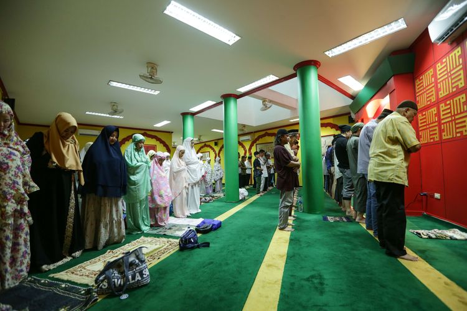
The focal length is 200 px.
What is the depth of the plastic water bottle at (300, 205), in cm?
456.6
